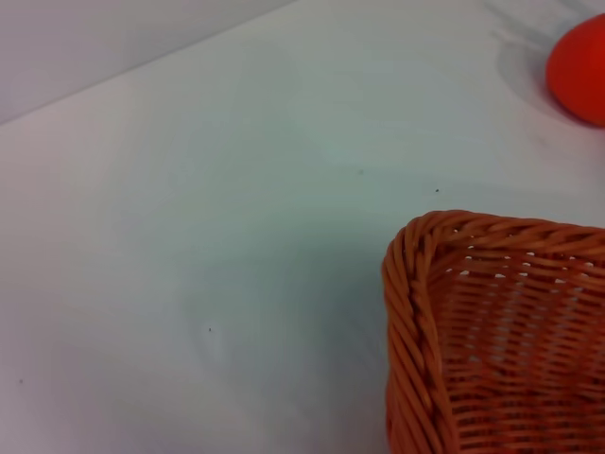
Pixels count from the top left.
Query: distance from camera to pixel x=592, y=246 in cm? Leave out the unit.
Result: 27.0
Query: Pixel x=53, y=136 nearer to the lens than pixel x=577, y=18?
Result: yes
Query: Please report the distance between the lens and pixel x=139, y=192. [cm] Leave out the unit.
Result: 33.0
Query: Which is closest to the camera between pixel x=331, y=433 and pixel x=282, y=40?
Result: pixel x=331, y=433
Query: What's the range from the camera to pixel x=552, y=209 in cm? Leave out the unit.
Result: 38.0
